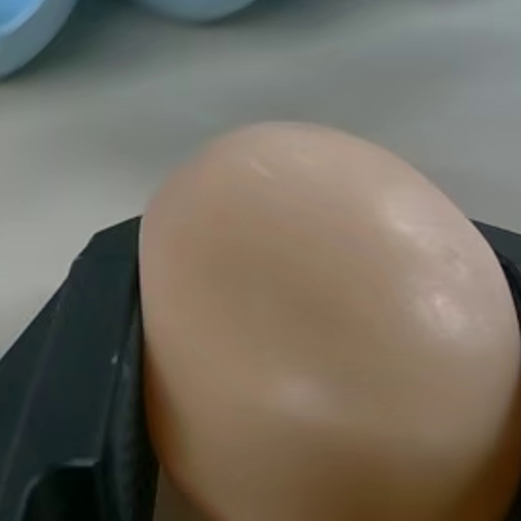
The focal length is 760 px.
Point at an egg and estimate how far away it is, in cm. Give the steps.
Location: (333, 343)
Opposite edges: (147, 366), (519, 343)
Size in the image = sqrt((519 - 147)**2 + (366 - 343)**2) = 373 px
Physical size ~ 3.4 cm
Distance = focal length * physical size / size in the image = 760 * 3.4 / 373 = 6.9 cm
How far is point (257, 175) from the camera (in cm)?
7.6
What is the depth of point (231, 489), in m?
0.07
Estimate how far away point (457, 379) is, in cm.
6.5
